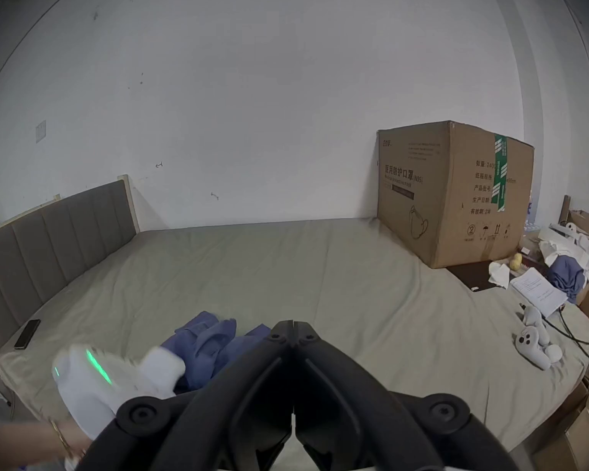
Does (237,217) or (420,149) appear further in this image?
(237,217)

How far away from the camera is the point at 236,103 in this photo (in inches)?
38.83

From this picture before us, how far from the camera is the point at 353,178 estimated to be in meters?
1.161

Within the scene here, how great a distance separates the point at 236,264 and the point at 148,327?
0.384 meters

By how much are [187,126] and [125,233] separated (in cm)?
73.5

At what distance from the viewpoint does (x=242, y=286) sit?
63.7cm

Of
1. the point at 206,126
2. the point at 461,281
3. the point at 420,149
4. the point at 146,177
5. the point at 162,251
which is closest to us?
the point at 461,281

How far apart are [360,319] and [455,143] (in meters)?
0.582

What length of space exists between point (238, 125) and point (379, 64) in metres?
0.852

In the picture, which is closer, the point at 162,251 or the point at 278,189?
the point at 162,251

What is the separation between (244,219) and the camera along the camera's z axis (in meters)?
1.226

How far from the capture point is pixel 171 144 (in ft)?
3.429

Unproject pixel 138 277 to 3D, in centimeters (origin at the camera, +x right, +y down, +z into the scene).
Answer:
(-58.3, 16.1, 67.2)

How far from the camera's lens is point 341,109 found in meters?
1.011

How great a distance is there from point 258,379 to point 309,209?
117.3cm

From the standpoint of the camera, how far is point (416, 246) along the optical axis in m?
0.780

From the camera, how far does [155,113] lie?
964 mm

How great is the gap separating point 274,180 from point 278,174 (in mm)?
45

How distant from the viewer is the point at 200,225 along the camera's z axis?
1227mm

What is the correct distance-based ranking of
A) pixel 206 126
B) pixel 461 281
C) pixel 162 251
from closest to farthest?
pixel 461 281, pixel 162 251, pixel 206 126

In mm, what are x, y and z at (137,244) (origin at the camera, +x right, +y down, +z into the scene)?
(-850, 54, 984)

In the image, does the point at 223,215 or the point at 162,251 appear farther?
the point at 223,215

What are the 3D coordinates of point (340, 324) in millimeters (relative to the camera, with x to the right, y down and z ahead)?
(106, 206, 473)
